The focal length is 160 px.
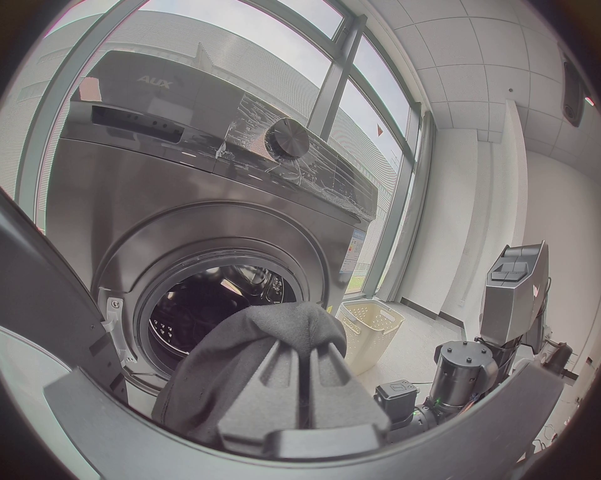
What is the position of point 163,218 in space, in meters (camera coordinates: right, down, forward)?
(-0.152, -0.023, 0.149)

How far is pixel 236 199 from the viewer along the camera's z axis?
19.3 cm

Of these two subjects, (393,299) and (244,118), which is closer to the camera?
(244,118)

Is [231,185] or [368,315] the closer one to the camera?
[231,185]

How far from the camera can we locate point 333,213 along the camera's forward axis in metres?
0.298

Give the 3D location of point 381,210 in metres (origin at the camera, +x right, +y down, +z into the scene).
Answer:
(0.927, -0.334, 1.714)

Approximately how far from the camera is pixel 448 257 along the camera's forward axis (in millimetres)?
1674

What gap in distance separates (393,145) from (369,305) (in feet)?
5.865

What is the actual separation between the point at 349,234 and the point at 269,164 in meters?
0.232

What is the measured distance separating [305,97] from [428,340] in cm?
226.8

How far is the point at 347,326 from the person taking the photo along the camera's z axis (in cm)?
69.1

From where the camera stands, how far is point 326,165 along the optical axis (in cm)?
26.0

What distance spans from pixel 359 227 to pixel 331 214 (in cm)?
10.9

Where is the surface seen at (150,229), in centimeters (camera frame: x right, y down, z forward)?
(-16.7, -1.1, 14.3)

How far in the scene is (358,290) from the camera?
6.296 ft

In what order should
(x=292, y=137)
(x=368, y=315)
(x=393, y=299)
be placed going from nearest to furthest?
(x=292, y=137)
(x=368, y=315)
(x=393, y=299)

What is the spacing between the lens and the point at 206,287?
469 mm

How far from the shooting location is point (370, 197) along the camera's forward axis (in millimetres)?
365

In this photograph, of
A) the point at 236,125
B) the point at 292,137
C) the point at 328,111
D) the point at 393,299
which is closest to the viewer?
the point at 236,125

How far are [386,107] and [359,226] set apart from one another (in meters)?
1.742

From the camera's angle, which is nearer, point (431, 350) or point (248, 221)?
point (248, 221)

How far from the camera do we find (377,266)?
1.914m

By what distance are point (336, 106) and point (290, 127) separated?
952 millimetres
